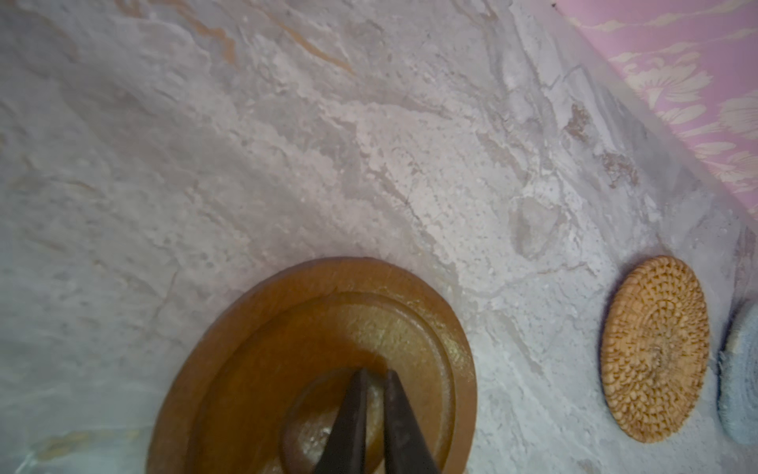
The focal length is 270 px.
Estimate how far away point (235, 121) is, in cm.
8.7
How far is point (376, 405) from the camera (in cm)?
9.3
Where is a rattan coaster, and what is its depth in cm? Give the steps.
Location: (653, 352)
Opposite edges: (654, 258), (654, 441)
Apparent size = 441 - 258 = 183 px
True size ≈ 10.5 cm
Distance = focal length * true size / apparent size = 270 * 10.5 / 183 = 15.5 cm
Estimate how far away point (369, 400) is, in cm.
9.2
